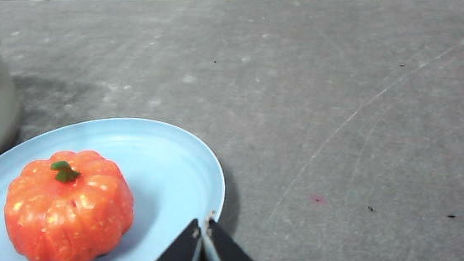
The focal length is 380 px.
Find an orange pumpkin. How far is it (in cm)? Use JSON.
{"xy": [68, 215], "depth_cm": 21.8}
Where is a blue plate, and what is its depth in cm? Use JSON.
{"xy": [171, 171], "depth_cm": 31.6}
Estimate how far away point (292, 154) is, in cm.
33.0
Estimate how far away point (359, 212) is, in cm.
27.2
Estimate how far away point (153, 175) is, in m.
0.32
